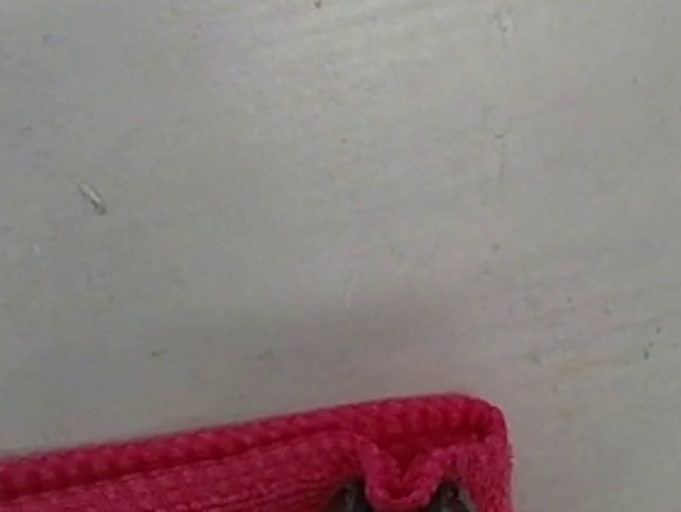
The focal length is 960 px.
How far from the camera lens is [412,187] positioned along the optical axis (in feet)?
0.484

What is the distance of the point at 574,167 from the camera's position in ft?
0.498

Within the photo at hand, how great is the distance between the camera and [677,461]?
0.543ft

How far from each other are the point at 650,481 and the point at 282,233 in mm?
80

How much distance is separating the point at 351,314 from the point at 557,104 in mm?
46

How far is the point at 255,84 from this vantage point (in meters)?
0.141

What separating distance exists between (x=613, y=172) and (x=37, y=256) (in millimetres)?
89

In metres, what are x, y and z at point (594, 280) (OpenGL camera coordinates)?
(0.042, -0.004, -0.156)

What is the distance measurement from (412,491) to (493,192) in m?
0.048

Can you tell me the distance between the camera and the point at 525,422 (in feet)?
0.518

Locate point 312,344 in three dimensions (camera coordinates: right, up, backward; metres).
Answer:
(-0.004, -0.014, -0.149)

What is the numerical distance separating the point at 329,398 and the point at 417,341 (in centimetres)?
1.7

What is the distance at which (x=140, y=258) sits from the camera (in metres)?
0.142

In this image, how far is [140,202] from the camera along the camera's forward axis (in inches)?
5.54

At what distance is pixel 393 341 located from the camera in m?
0.151

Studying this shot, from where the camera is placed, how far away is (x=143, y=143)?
0.139m

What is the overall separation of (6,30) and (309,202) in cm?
4.6

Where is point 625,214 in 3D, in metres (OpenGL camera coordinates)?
(0.047, 0.007, -0.155)
